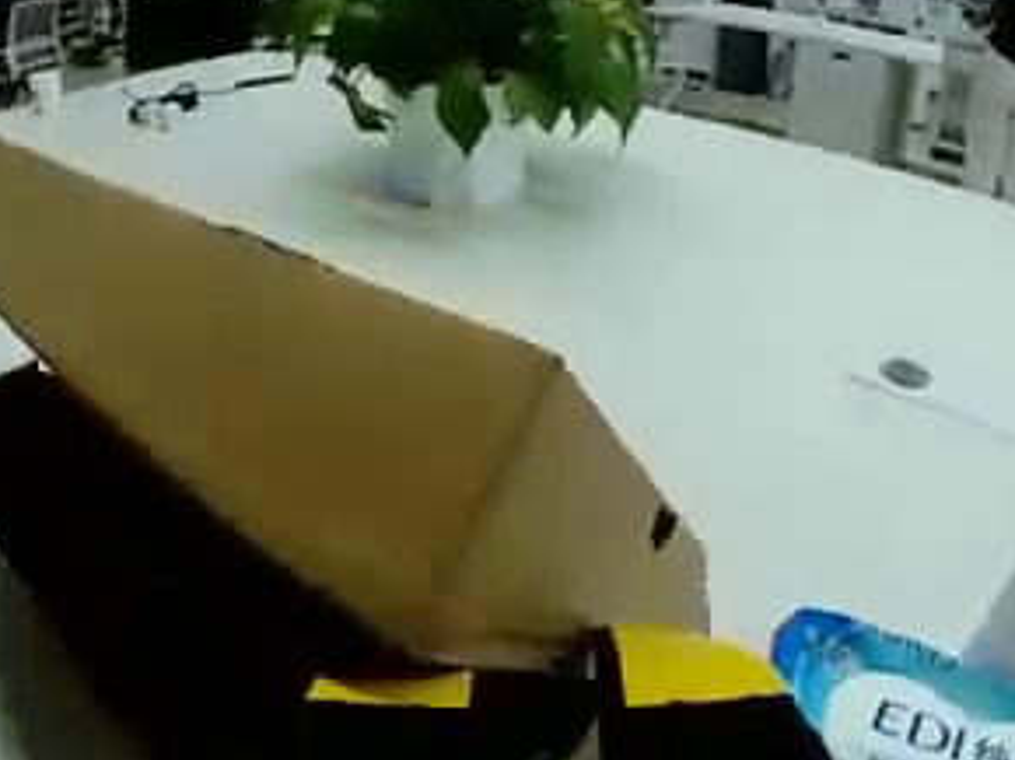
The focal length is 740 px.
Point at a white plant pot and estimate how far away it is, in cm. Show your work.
Position in the image: (428, 173)
Edges: (390, 145), (526, 145)
Apparent size = 526 − 390 = 136 px
Physical size ≈ 13.7 cm
Distance from the camera = focal length × physical size ÷ apparent size = 740 × 13.7 ÷ 136 = 74.5 cm
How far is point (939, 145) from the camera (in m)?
2.710
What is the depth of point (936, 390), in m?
0.465
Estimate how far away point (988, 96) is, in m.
2.299
